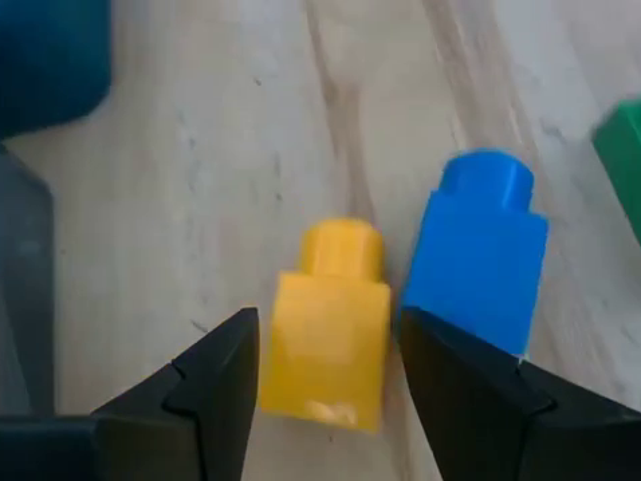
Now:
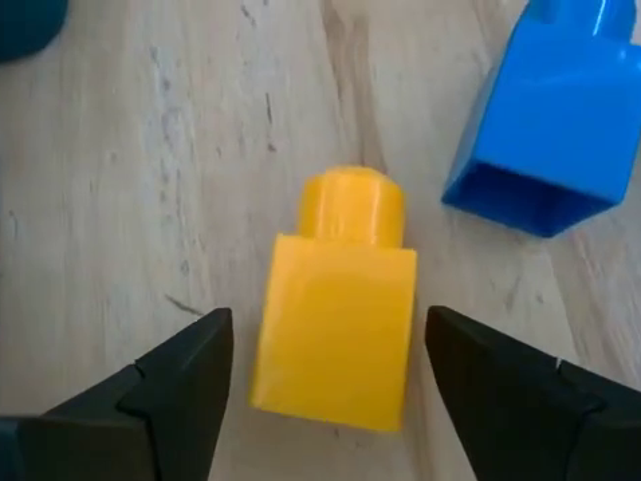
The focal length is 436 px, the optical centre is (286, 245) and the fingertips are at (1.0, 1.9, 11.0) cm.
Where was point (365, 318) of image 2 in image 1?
[347, 338]
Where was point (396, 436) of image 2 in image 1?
[378, 438]
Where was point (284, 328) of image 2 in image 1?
[288, 346]
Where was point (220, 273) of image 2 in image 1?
[235, 301]
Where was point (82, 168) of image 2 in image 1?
[122, 210]
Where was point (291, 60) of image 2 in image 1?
[296, 125]
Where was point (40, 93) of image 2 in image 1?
[89, 147]
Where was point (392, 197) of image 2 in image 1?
[371, 241]
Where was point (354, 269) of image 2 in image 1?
[339, 299]
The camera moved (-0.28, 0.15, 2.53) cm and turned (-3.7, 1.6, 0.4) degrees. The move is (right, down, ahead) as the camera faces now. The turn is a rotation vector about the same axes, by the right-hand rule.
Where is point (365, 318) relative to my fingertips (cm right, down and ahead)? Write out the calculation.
In image 1: (347, 338)
Lens distortion: small
Corrected for the turn = (347, 338) rotated by (3.7, -1.6, -0.4) degrees = (335, 308)
Parallax in x = 335 - 365 = -30 px
Pixels from centre = 335 - 286 = 49 px
Depth = (focal length · move right - pixels from centre · move ahead) / parallax = (436 · (-0.28) - 49 · 2.53) / (-30) = (-122.08 - 123.97) / (-30) = -246.05 / (-30) = 8.2 cm
Right of the camera = (x - centre x) · depth / focal length = (365 - 286) · 8.2 / 436 = 1.5 cm
Down from the camera = (y - centre y) · depth / focal length = (318 - 245) · 8.2 / 436 = 1.4 cm
Offset = (right, down, depth) - fingertips = (1.5, 1.4, 8.2) - (1.0, 1.9, 11.0) = (0.5, -0.5, -2.8) cm
Would the fingertips close on that exact spot? maybe
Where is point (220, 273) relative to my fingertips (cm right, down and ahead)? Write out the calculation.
In image 1: (235, 301)
Lens distortion: small
Corrected for the turn = (235, 301) rotated by (3.7, -1.6, -0.4) degrees = (223, 273)
Parallax in x = 223 - 220 = 3 px, too small to triangulate
Depth ≈ 12.7 cm
Right of the camera = (x - centre x) · depth / focal length = (220 - 286) · 12.7 / 436 = -1.9 cm
Down from the camera = (y - centre y) · depth / focal length = (273 - 245) · 12.7 / 436 = 0.8 cm
Offset = (right, down, depth) - fingertips = (-1.9, 0.8, 12.7) - (1.0, 1.9, 11.0) = (-2.9, -1.1, 1.7) cm
Would the fingertips close on that exact spot? no
